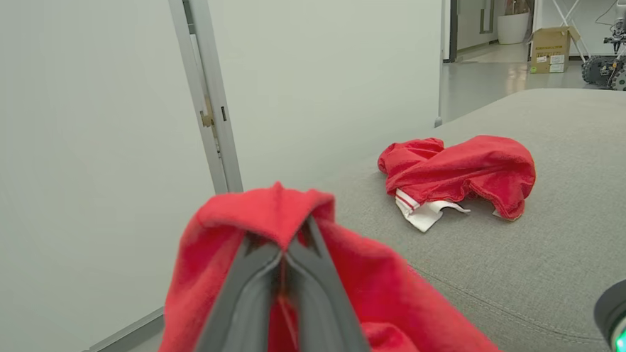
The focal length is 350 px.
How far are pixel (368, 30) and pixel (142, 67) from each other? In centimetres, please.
69.4 cm
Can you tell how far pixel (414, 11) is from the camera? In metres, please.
1.215 m
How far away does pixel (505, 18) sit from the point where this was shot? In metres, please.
4.535 m
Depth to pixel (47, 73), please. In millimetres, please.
546 mm
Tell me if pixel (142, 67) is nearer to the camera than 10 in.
Nope
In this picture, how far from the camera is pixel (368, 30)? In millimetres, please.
1080 mm
